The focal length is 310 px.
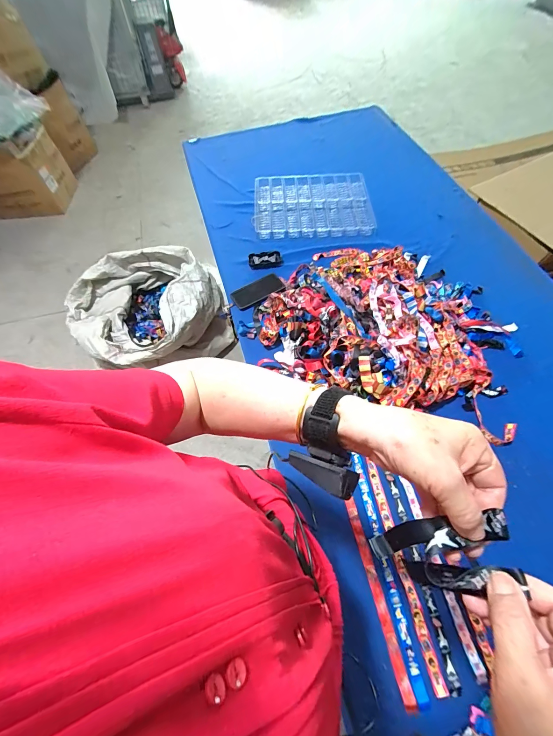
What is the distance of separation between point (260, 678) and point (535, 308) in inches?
50.55

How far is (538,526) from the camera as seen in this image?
0.674 meters

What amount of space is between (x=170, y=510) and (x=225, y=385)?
0.174 metres

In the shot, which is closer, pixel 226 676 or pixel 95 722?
pixel 95 722

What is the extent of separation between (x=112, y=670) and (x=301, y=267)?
3.325 feet

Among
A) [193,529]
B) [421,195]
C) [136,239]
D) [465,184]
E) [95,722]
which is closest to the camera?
[95,722]

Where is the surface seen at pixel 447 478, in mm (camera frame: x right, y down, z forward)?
(126, 82, 232)

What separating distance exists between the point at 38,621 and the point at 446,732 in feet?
2.337

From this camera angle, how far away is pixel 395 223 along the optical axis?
45.44 inches

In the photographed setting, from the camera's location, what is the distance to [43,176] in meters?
2.101

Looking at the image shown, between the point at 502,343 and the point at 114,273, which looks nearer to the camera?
the point at 502,343

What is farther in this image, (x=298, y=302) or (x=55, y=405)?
(x=298, y=302)

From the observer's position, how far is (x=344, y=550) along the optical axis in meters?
0.627

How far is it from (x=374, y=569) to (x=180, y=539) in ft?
1.959

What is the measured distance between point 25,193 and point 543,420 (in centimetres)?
288.8

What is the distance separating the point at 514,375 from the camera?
32.44 inches

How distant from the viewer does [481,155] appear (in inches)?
80.50

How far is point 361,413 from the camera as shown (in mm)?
276

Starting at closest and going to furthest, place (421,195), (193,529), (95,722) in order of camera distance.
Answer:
(95,722)
(193,529)
(421,195)

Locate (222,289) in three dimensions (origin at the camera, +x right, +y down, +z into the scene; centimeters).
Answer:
(-29.3, -42.4, 169.3)

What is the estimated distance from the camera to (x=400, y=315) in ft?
2.808

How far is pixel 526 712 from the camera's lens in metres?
0.181

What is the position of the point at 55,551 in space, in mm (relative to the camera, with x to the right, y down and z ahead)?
(-104, 86, 148)
